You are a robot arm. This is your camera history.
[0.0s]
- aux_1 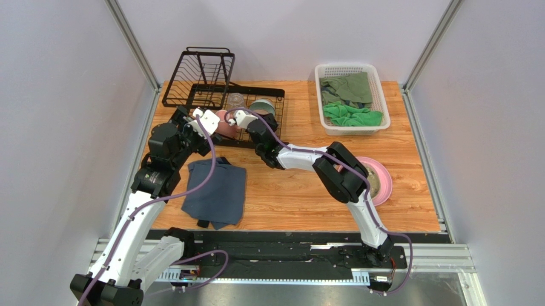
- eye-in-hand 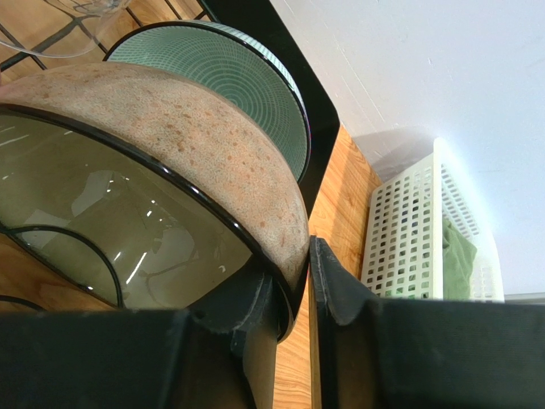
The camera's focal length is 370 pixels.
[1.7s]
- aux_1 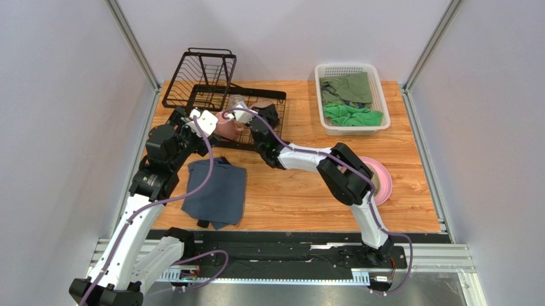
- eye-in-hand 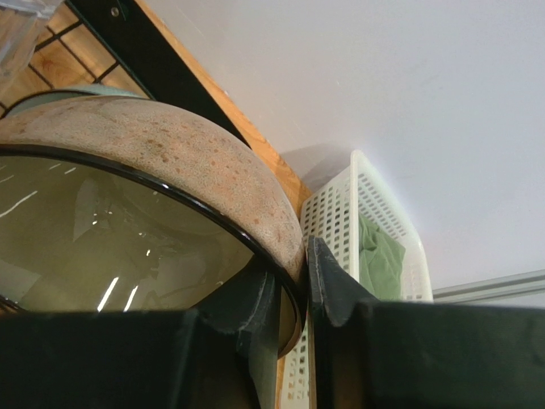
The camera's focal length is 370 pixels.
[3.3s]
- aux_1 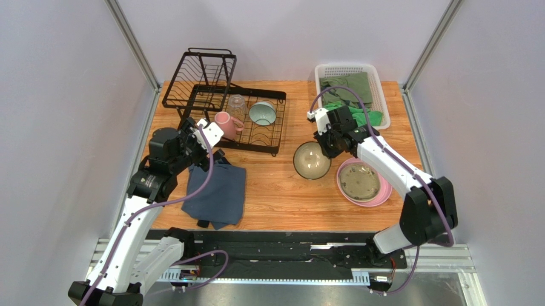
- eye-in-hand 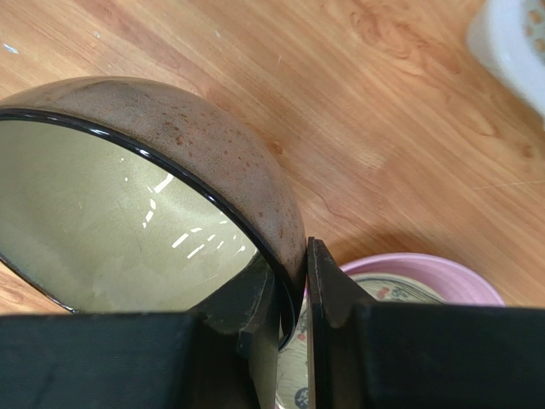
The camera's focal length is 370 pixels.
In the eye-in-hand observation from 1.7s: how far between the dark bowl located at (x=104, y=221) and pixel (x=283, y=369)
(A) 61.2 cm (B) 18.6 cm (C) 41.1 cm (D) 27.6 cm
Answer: D
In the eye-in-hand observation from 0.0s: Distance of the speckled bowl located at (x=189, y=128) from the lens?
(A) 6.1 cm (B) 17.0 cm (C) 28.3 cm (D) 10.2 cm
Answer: D
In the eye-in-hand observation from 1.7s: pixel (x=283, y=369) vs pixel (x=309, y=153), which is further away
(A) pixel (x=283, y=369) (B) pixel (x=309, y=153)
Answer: B
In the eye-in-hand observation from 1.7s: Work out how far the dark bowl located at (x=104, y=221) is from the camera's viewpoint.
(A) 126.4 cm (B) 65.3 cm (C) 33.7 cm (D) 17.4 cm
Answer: D
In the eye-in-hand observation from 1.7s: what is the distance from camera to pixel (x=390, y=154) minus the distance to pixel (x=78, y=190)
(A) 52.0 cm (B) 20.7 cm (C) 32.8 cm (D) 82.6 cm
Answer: C
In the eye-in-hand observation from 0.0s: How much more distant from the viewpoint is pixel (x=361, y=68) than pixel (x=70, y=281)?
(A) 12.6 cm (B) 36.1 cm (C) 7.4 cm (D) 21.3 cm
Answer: D
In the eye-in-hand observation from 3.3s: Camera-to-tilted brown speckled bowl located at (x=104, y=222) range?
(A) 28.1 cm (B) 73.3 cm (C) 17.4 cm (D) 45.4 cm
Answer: C
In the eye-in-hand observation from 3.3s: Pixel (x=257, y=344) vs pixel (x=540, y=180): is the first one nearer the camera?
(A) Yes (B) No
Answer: A
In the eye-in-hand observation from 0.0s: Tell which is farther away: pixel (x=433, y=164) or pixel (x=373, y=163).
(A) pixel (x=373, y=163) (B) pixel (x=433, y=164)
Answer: A
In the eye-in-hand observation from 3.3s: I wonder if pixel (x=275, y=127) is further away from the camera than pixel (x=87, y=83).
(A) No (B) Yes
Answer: B
